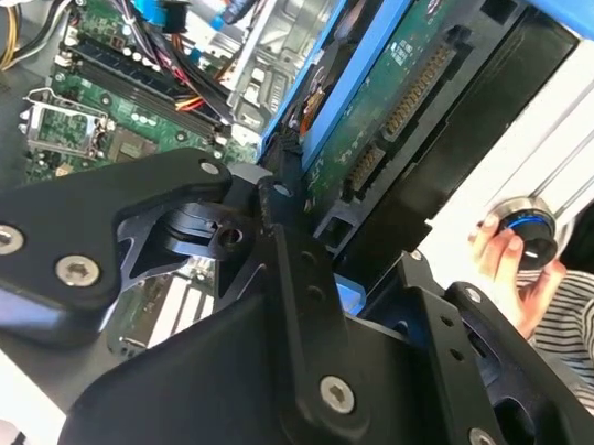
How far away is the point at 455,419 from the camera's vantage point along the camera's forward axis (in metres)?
0.069

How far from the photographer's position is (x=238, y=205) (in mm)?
114

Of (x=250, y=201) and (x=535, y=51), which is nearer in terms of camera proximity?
(x=535, y=51)

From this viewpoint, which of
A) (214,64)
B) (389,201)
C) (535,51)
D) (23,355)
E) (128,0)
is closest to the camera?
(23,355)

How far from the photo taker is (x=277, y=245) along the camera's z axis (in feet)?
0.297

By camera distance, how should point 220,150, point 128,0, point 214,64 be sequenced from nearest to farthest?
point 128,0
point 214,64
point 220,150

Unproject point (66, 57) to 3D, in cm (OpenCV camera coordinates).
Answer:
(-19.6, -14.0, 36.2)

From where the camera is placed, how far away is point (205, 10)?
1.209 feet

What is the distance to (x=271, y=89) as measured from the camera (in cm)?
25.3

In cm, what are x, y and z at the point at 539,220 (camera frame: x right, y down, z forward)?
(25.2, -0.2, 45.3)

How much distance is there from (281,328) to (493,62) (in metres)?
0.071

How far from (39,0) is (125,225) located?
38.4cm

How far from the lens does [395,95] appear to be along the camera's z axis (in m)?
0.105

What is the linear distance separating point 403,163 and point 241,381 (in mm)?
64

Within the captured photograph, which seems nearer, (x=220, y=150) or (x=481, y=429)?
(x=481, y=429)

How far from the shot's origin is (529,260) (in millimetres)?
452

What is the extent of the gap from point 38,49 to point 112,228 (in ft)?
1.250

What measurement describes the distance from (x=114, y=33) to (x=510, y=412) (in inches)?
15.45

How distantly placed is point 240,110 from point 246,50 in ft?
0.114

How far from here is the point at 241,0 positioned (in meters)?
0.193

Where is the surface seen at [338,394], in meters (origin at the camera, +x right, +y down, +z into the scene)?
(0.006, 0.025, 0.065)

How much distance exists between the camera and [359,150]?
0.367ft

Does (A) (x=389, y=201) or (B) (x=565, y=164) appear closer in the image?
(A) (x=389, y=201)
